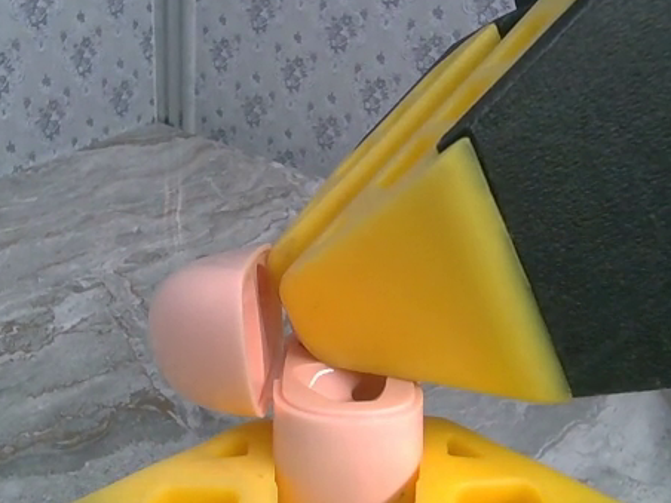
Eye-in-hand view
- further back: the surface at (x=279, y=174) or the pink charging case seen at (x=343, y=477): The surface at (x=279, y=174).
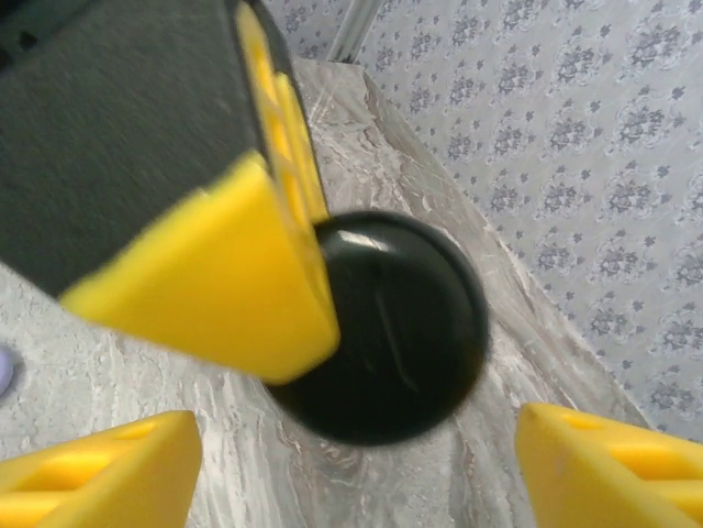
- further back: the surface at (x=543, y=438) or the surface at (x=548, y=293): The surface at (x=548, y=293).
